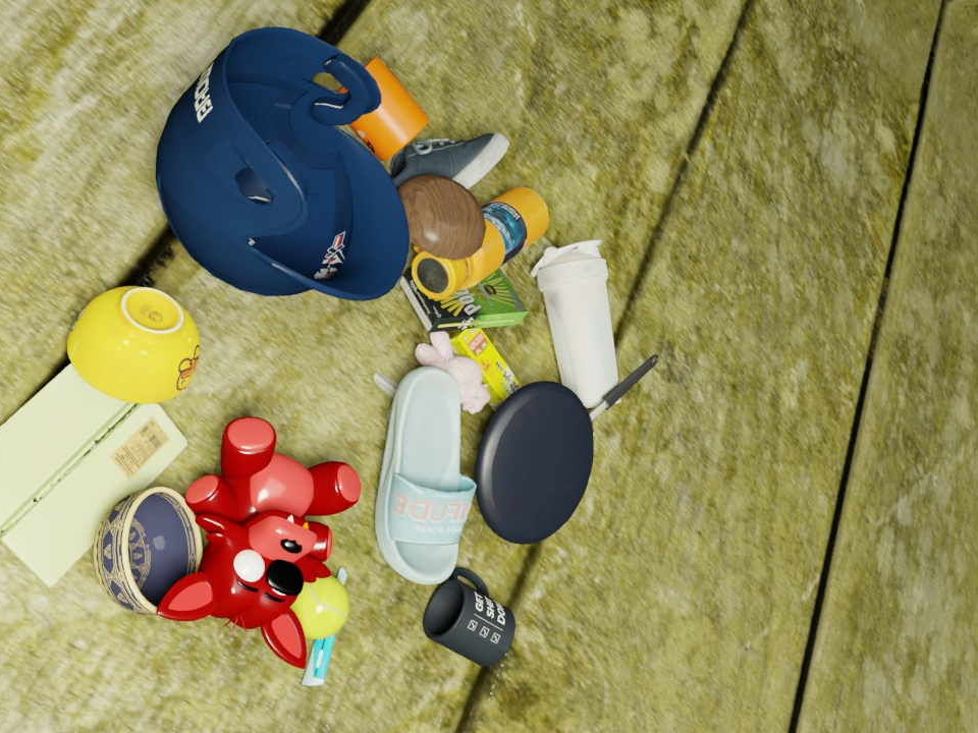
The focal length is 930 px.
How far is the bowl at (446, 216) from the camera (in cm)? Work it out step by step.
Opposite edges: (406, 218), (484, 218)
True size across the view ≈ 8.8 cm
Size in pixels = 484 - 406 = 78 px
Distance from the camera = focal length × true size / size in pixels = 930 × 8.8 / 78 = 104.9 cm
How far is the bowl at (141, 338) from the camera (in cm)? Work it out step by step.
Opposite edges: (66, 345), (200, 345)
True size across the view ≈ 12.3 cm
Size in pixels = 200 - 66 = 134 px
Distance from the camera = focal length × true size / size in pixels = 930 × 12.3 / 134 = 85.4 cm
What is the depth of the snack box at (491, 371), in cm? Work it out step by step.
Opposite edges: (464, 329), (507, 397)
True size across the view ≈ 10.0 cm
Size in pixels = √((507 - 464)² + (397 - 329)²) = 80 px
Distance from the camera = focal length × true size / size in pixels = 930 × 10.0 / 80 = 116.2 cm
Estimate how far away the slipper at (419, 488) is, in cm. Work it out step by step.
Opposite edges: (445, 370), (412, 581)
True size across the view ≈ 23.6 cm
Size in pixels = √((445 - 412)² + (581 - 370)²) = 214 px
Distance from the camera = focal length × true size / size in pixels = 930 × 23.6 / 214 = 102.6 cm
